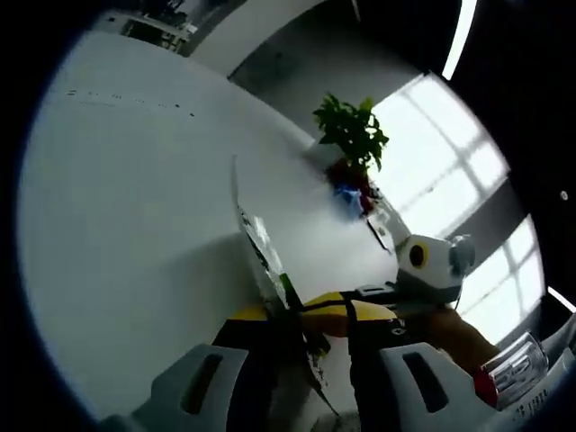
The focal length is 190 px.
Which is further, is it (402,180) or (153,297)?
(402,180)

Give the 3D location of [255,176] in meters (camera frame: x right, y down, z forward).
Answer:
(-0.080, -0.069, 0.279)

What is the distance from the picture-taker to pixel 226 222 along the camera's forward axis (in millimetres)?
173

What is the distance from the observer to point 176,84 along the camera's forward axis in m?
0.249

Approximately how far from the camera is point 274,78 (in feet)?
7.018

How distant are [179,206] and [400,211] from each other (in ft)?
7.284

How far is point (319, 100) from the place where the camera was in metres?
2.063

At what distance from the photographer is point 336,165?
31.23 inches

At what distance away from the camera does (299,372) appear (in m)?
0.120

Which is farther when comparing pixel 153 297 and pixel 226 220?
pixel 226 220

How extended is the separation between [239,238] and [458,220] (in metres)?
2.479

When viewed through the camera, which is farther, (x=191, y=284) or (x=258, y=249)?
(x=258, y=249)

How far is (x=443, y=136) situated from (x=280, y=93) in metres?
2.189

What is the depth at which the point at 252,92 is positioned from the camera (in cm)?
227.6

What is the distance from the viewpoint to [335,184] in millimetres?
790

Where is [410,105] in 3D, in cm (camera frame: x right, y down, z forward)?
(125.6, -140.9, 174.7)

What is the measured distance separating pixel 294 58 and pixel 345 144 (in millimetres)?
2446
